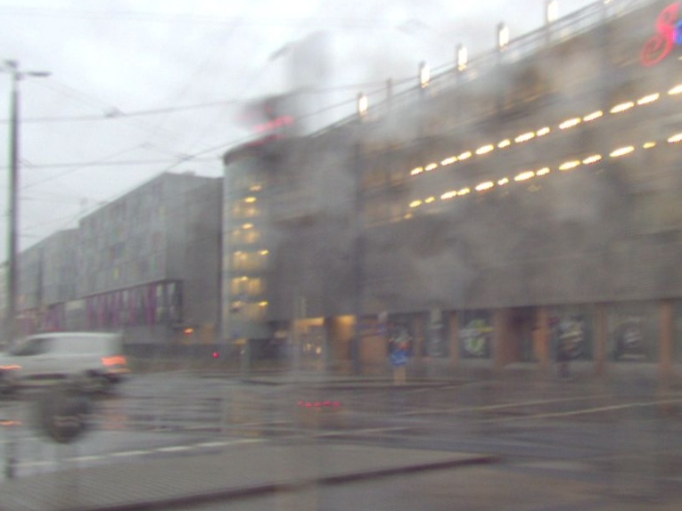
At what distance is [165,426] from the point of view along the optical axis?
1649 cm

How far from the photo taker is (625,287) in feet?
178

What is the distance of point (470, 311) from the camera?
222 ft

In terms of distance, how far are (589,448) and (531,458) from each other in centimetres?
201

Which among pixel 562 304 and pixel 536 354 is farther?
pixel 536 354

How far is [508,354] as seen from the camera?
216 feet

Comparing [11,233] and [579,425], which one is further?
[11,233]

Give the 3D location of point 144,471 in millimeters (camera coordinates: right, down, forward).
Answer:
(-2110, 2269, 9522)

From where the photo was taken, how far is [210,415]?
19.1 m

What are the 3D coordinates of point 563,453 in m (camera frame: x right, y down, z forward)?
(3.08, 2.65, 11.96)

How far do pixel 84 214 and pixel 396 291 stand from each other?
141 ft

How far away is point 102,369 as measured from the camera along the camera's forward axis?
26.6m

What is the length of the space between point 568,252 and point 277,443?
1934 inches

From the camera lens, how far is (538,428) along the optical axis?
16.1m

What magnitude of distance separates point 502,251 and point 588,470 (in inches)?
2200

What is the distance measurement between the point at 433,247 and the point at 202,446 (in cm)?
6143

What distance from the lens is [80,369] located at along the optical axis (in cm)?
2661

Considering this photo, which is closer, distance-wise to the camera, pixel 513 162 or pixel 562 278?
pixel 562 278

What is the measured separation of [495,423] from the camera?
17.6m

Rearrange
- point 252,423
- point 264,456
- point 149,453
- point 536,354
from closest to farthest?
point 264,456, point 149,453, point 252,423, point 536,354

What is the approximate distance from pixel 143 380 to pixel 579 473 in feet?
65.4

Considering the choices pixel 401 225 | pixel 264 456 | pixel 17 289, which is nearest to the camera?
pixel 264 456

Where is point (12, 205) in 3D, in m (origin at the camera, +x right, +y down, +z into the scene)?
(-13.40, -1.94, 37.19)
